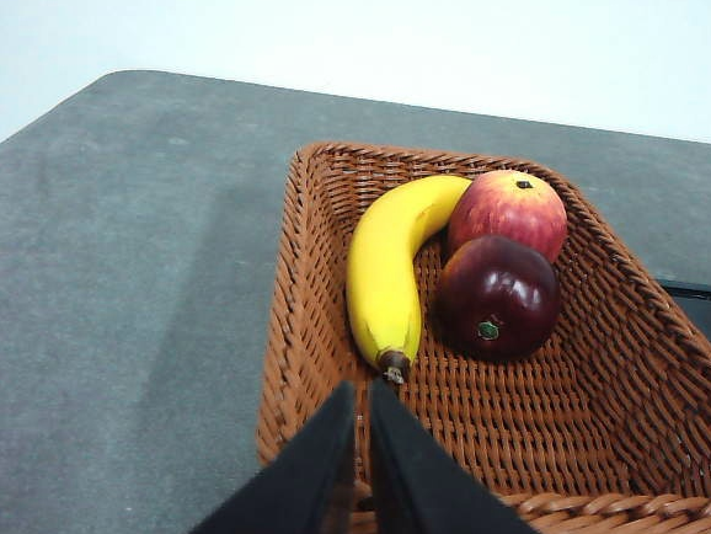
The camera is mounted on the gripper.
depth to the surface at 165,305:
321 millimeters
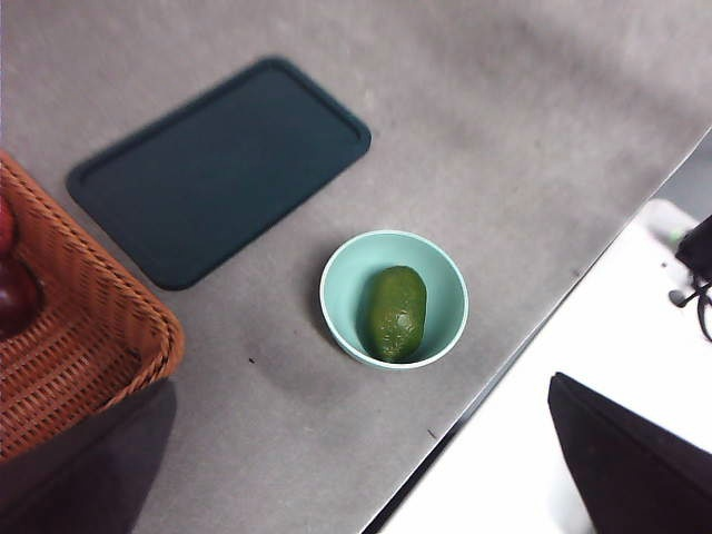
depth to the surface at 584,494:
106 millimeters
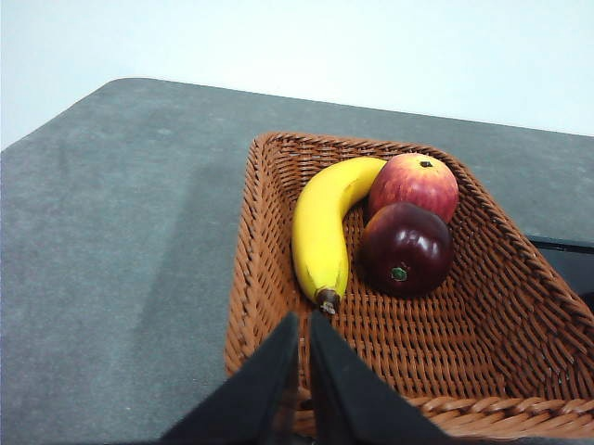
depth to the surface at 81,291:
278 millimeters
